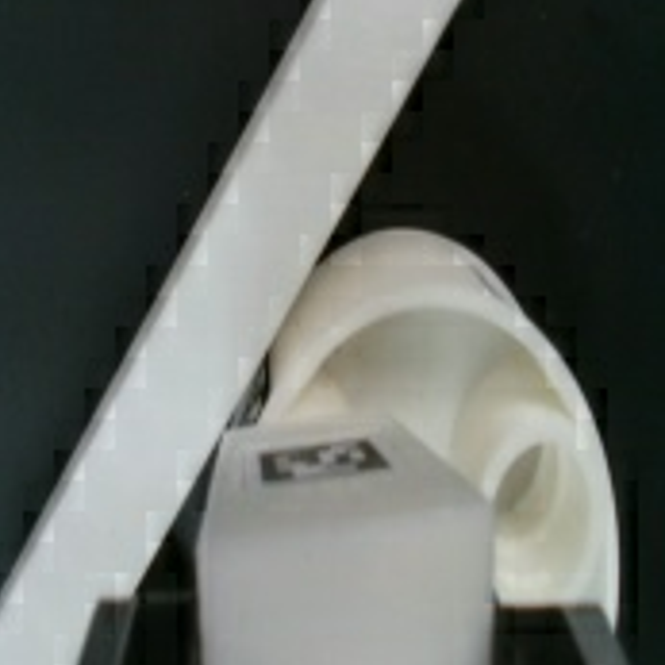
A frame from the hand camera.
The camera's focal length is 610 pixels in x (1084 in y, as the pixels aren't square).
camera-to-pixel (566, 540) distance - 15.6 cm
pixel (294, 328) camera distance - 12.2 cm
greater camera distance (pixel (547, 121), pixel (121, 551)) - pixel (547, 121)
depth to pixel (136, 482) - 13.5 cm
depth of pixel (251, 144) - 12.5 cm
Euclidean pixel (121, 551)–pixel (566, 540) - 10.8 cm
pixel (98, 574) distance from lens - 13.8 cm
